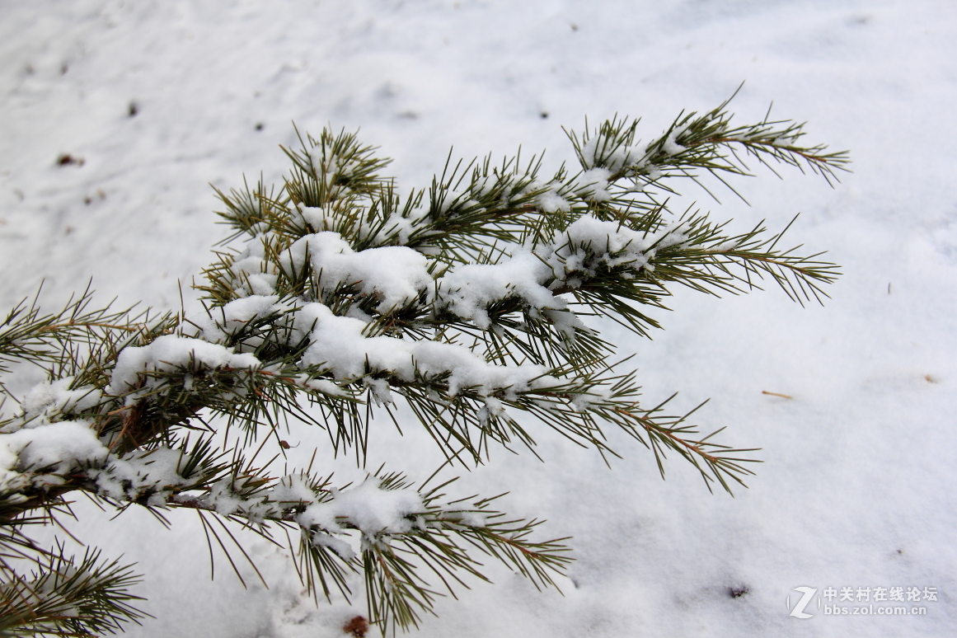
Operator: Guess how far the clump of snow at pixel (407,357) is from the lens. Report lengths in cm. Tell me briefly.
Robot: Approximately 35.2 centimetres.
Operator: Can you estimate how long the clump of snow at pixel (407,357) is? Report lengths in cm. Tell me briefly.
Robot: Looks like 14.0 centimetres.
